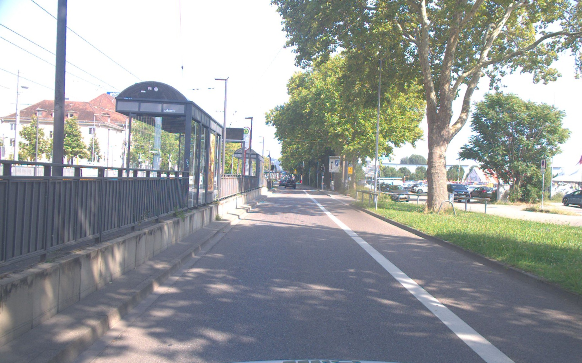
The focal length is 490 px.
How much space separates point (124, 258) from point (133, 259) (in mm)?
448

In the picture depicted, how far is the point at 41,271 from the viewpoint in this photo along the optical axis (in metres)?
4.37

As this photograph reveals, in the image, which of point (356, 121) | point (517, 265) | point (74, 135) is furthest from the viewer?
point (74, 135)

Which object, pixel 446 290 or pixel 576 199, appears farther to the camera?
pixel 576 199

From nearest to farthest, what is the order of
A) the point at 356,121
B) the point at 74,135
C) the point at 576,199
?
the point at 576,199
the point at 356,121
the point at 74,135

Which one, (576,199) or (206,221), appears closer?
(206,221)

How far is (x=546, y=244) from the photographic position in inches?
379

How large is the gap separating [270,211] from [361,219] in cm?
497

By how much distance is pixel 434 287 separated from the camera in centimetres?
682

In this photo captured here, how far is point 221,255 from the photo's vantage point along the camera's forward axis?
9.19 meters

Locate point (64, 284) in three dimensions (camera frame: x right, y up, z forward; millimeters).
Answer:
(-2305, -1003, 4869)

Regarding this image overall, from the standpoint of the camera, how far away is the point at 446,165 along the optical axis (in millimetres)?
22105

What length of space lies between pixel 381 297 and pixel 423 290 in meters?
0.74

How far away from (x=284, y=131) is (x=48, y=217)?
5975 cm

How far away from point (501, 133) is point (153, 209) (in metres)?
39.9

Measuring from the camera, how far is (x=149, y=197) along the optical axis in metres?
8.37

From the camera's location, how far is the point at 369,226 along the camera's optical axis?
15.2 metres

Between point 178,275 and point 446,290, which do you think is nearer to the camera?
point 446,290

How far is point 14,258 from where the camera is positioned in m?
4.17

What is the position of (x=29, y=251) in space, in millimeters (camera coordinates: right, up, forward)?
(-2441, -636, 4482)

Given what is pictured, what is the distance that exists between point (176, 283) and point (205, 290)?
1.99ft

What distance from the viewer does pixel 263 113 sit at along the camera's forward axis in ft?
216

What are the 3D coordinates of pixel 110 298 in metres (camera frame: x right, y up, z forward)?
(-2.07, -1.28, 5.48)
